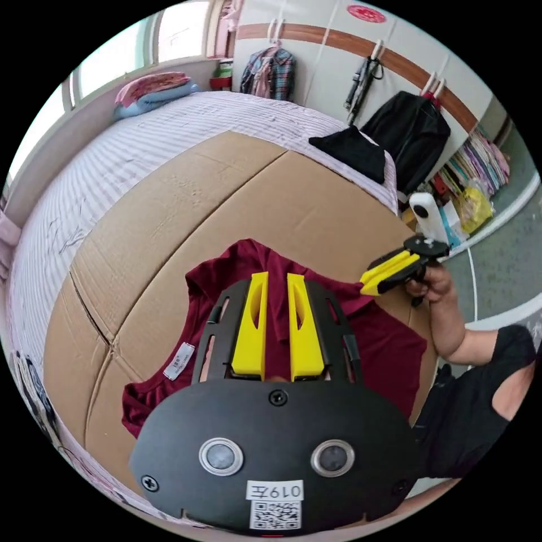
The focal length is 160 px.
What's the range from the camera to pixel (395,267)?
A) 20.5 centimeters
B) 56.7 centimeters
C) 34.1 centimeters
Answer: C
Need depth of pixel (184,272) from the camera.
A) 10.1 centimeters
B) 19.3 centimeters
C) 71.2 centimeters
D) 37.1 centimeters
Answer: D
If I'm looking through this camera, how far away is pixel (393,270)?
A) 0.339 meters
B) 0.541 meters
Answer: A
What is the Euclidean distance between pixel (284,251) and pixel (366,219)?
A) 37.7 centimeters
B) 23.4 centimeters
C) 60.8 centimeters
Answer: A
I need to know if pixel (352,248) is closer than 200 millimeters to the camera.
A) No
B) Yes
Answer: A
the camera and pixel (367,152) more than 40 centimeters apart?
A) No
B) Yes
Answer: B
